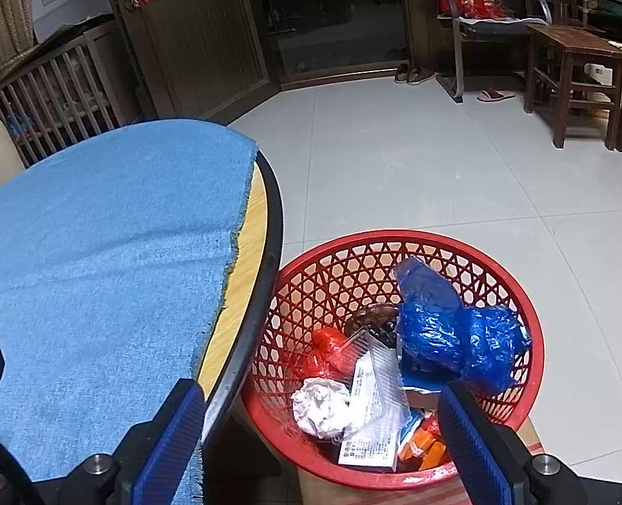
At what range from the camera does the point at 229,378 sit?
0.783 feet

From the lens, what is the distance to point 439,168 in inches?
58.79

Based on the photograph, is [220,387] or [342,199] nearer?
[220,387]

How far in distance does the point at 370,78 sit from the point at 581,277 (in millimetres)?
1973

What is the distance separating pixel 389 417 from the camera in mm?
311

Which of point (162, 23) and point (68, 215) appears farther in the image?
point (162, 23)

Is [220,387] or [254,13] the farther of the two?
[254,13]

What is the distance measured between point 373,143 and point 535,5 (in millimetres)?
1456

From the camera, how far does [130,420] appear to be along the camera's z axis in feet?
0.728

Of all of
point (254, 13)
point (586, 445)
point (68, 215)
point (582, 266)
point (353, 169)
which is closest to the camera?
point (68, 215)

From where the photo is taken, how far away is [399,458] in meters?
0.285

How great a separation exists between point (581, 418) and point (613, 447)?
4.35 inches

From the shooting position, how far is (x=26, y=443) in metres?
0.213

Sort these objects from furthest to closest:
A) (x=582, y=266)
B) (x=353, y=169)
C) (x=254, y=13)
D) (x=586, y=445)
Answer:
(x=254, y=13) → (x=353, y=169) → (x=582, y=266) → (x=586, y=445)

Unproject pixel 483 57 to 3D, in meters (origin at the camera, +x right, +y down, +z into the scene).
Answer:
(1.129, -1.308, 2.224)

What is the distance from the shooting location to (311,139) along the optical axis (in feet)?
6.130

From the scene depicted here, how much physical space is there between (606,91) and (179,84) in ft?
6.851

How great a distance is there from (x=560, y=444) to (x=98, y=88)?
2.452m

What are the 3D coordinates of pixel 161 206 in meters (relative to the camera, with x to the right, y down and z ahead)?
(-0.165, -0.052, 0.416)

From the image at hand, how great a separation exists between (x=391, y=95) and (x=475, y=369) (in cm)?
217.0

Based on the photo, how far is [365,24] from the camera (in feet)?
7.987

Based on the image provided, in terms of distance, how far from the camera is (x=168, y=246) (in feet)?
1.147

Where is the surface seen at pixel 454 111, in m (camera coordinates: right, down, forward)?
(0.739, -0.742, 1.877)
